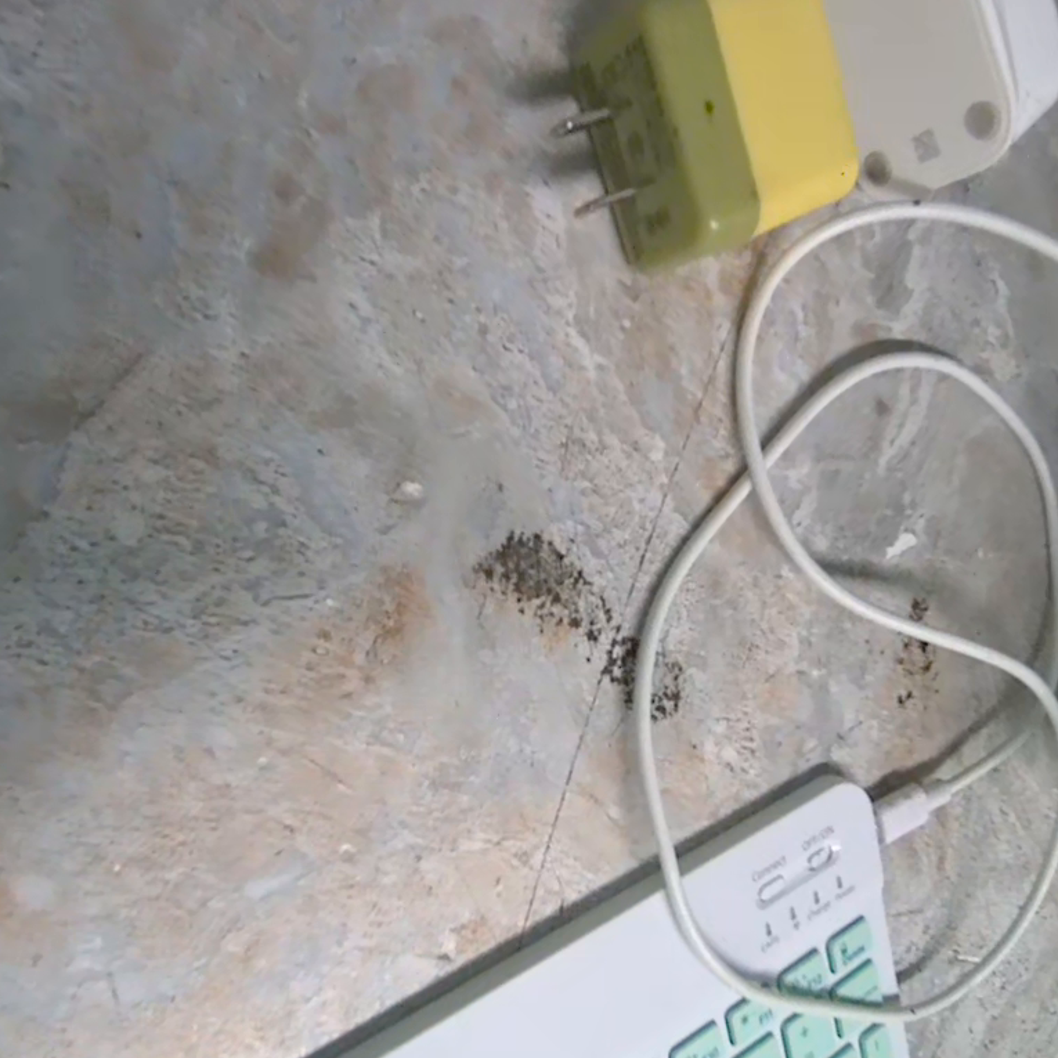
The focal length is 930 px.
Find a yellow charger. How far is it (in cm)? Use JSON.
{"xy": [710, 79], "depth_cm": 16.8}
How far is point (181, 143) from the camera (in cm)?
14.8
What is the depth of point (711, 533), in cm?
20.4
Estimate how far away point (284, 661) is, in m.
0.163
